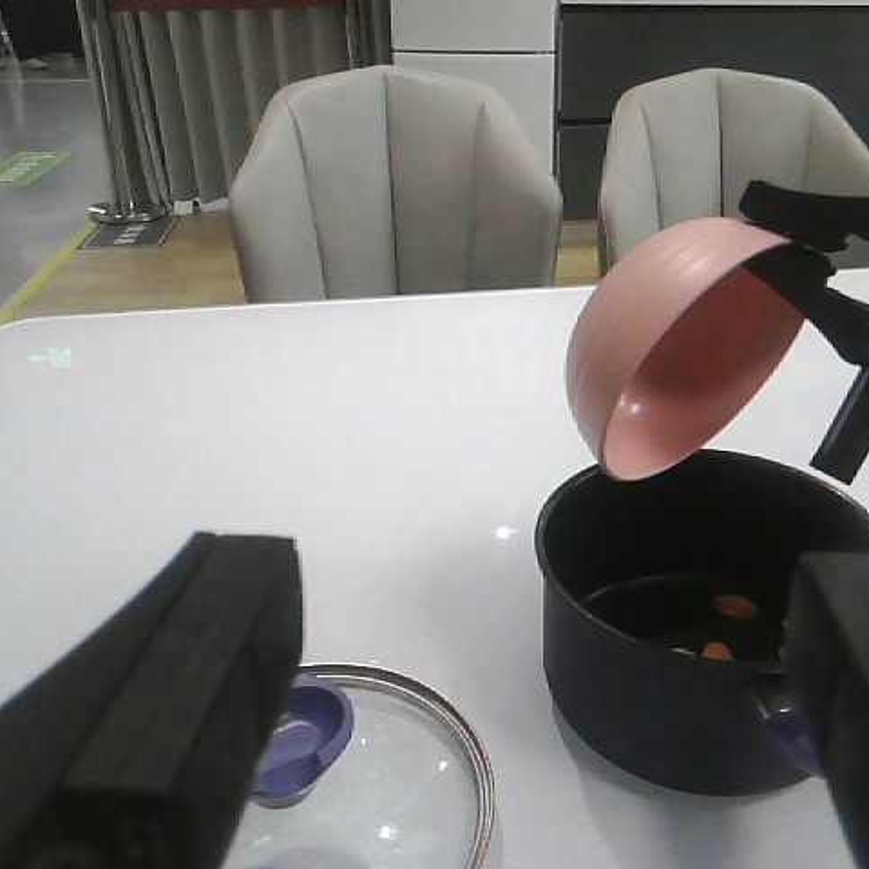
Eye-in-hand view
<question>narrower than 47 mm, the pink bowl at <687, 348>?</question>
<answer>no</answer>
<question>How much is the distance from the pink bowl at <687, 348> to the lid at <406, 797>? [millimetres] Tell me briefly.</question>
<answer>About 244 mm, straight-line.</answer>
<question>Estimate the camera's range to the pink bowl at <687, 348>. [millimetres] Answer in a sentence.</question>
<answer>The depth is 438 mm.</answer>
